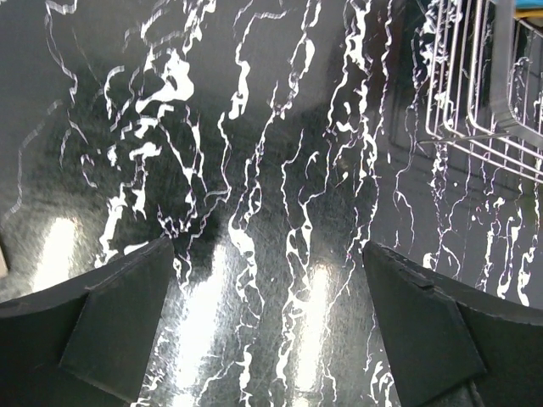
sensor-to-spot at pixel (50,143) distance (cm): 22.7
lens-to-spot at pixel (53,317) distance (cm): 6.9
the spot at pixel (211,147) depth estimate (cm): 27.2
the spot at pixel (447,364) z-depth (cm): 7.9
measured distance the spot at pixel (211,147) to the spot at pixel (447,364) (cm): 23.1
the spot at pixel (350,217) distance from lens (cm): 32.3
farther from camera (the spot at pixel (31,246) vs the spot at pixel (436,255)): spot at pixel (436,255)
